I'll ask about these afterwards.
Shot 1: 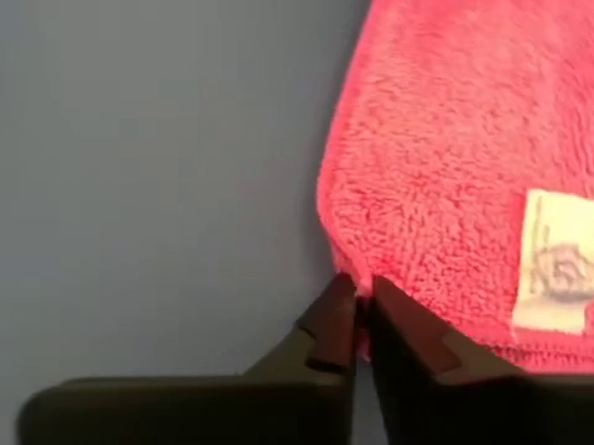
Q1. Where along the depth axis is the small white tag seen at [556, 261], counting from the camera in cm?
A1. 12.4 centimetres

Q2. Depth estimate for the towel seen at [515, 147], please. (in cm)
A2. 13.7 centimetres

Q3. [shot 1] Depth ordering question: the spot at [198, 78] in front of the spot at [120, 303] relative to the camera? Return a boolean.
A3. false

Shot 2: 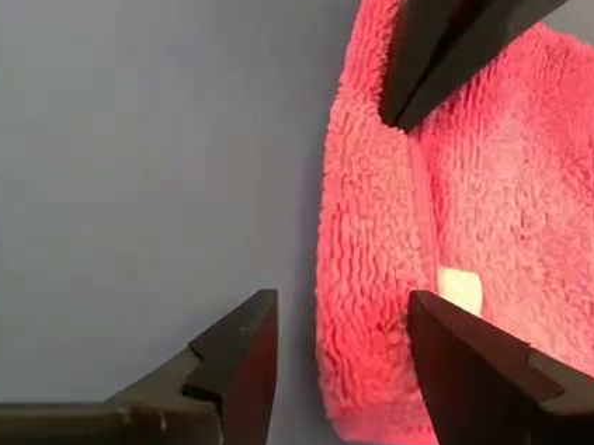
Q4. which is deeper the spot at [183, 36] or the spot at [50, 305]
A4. the spot at [183, 36]

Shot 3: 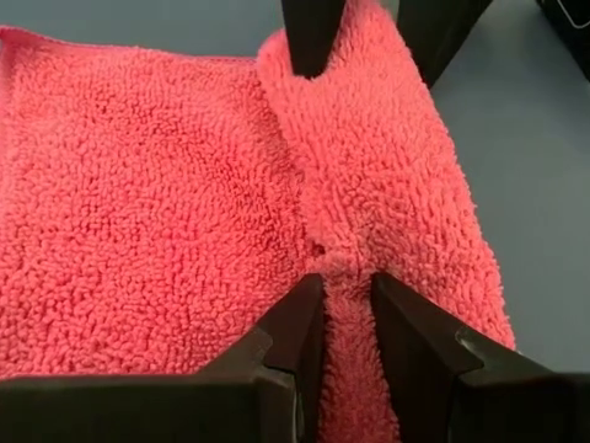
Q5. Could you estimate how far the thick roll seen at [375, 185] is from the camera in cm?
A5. 11.1 centimetres

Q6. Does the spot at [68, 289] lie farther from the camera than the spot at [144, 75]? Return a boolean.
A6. false

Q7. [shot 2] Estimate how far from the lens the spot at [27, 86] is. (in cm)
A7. 14.4 centimetres

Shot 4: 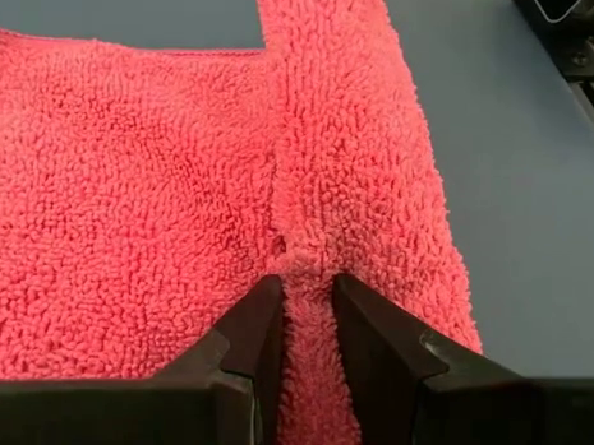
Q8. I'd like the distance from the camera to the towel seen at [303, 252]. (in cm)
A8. 10.6 centimetres

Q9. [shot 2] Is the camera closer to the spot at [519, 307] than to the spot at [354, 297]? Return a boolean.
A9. false

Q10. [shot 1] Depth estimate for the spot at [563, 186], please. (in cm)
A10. 13.5 centimetres

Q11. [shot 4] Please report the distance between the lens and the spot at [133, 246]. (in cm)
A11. 11.6 centimetres

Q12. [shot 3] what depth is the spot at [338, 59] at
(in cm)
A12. 12.9 centimetres

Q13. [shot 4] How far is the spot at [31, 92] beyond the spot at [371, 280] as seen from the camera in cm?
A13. 3.1 centimetres

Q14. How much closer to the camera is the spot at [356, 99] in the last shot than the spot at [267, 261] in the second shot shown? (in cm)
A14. 2.5 centimetres

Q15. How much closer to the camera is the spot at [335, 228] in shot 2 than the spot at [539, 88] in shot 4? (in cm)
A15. 6.0 centimetres

